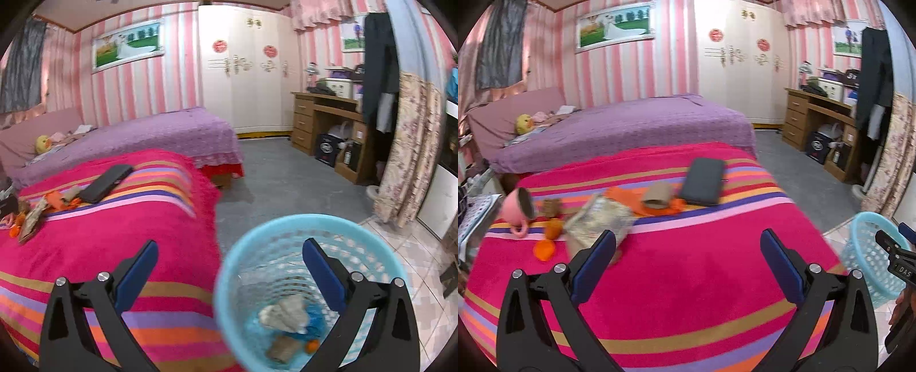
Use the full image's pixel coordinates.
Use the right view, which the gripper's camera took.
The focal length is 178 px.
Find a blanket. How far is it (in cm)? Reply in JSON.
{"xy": [687, 271], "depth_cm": 20.4}
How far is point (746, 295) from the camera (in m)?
0.170
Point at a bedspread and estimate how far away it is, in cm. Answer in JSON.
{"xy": [629, 128], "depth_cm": 96.3}
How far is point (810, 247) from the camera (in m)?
0.212
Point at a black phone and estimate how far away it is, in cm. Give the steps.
Pixel: (704, 180)
Opposite edges: (685, 177), (723, 186)
Size in the image = √((723 − 685)² + (186 − 177)²) = 39 px
True size ≈ 7.9 cm
Distance from the camera = focal length × true size / size in the image = 178 × 7.9 / 39 = 36.1 cm
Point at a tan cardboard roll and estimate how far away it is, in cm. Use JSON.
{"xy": [658, 195], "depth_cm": 30.6}
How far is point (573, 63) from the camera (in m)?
1.963
